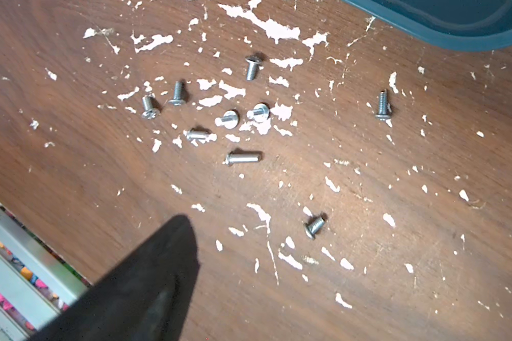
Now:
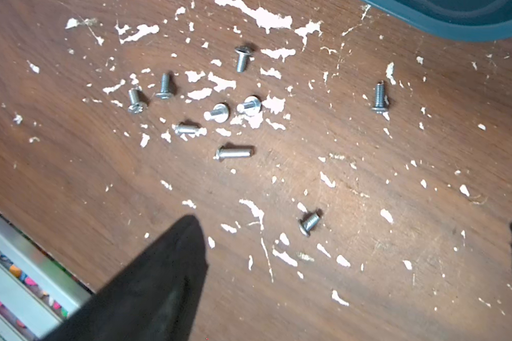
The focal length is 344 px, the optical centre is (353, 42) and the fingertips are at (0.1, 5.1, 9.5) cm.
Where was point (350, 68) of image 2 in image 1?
[355, 77]
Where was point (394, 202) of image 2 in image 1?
[397, 206]
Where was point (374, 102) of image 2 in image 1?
[378, 109]
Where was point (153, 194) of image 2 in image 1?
[164, 198]
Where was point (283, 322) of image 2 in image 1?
[288, 324]
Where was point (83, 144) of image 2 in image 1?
[97, 149]
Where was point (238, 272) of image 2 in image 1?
[244, 275]
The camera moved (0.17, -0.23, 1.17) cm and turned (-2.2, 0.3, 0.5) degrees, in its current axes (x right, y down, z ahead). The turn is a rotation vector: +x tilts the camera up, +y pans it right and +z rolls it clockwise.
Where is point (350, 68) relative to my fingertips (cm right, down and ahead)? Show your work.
In image 1: (355, 77)
Lens distortion: small
With the camera's turn undone = (355, 77) rotated by (2.2, -0.3, -0.5) degrees = (353, 64)
Disparity in y = 64 − 68 = -4 px, too small to triangulate
Depth by eye ≈ 21.6 cm
Right of the camera = (x − centre x) × depth ÷ focal length = (350 − 353) × 21.6 ÷ 344 = -0.2 cm
Down from the camera = (y − centre y) × depth ÷ focal length = (68 − 42) × 21.6 ÷ 344 = 1.6 cm
From the fingertips = (right, down, depth) − fingertips = (-0.2, 1.6, 21.6) − (0.1, 5.1, 9.5) = (-0.3, -3.5, 12.1) cm
Would closing now pinch that exact spot? no
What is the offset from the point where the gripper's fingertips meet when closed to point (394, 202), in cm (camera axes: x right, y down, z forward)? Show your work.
In image 1: (397, 206)
Lens distortion: small
With the camera's turn undone = (397, 206) rotated by (2.2, -0.3, -0.5) degrees = (396, 190)
Disparity in y = 190 − 202 = -12 px
Pixels from centre = 190 − 42 = 148 px
Depth = (focal length × move down − pixels from centre × move ahead) ÷ disparity = (344 × (-0.23) − 148 × 1.17) ÷ (-12) = (-79.12 − 173.16) ÷ (-12) = -252.28 ÷ (-12) = 21.0 cm
Right of the camera ≈ 2.6 cm
Down from the camera ≈ 9.1 cm
From the fingertips = (right, down, depth) − fingertips = (2.6, 9.1, 21.0) − (0.1, 5.1, 9.5) = (2.5, 4.0, 11.5) cm
Would closing now pinch that exact spot? no
